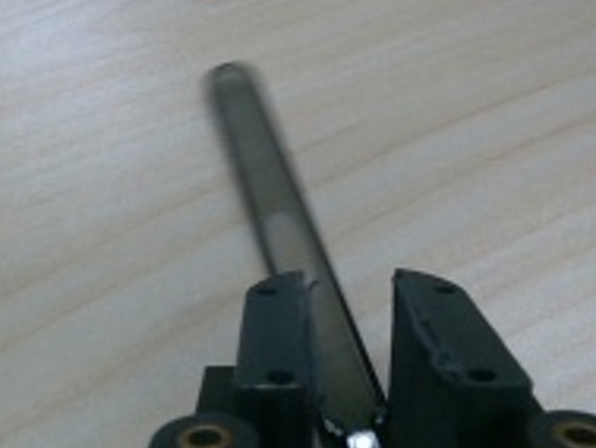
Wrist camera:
[request] How far is the slim dark rod seen at (279, 225) from me, looking through this camera?
[reply] Somewhere near 0.133 m.
[request] Answer this for the image: point (58, 58) closer to the camera than point (373, 200)?
[reply] No
[request] Quick one: depth of point (420, 108)?
[reply] It's 0.152 m away.
[request] How far is point (572, 1) from where the picture was taken?
[reply] 0.174 m, roughly.
[request] Please report the distance between the lens and point (572, 58).
[reply] The depth is 0.162 m.
